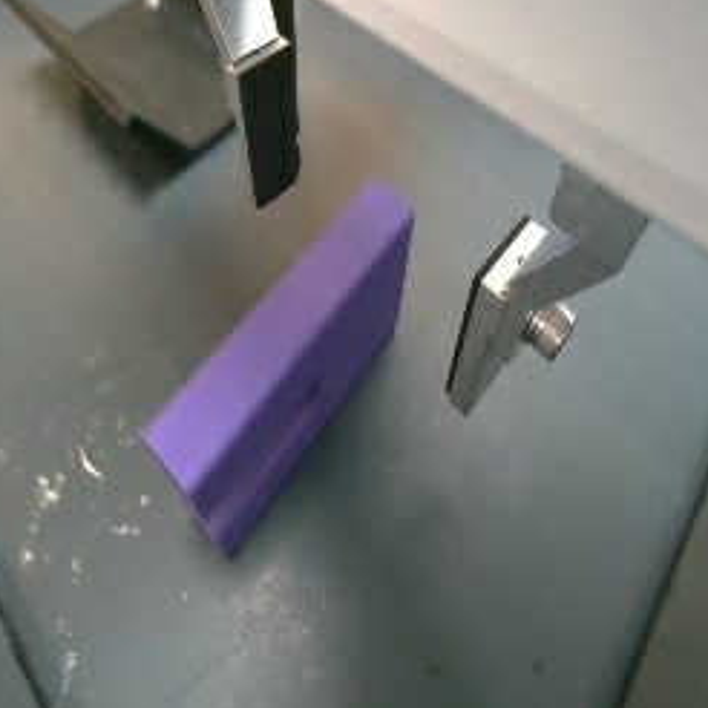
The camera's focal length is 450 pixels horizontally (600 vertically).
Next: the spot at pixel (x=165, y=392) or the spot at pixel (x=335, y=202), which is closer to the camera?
spot at pixel (x=165, y=392)
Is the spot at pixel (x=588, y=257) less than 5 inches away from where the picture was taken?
yes
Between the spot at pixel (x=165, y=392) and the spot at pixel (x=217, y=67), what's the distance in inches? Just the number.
6.2
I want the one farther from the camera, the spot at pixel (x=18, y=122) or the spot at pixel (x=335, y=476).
spot at pixel (x=18, y=122)
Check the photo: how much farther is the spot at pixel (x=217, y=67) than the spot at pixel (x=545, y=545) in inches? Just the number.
3.8
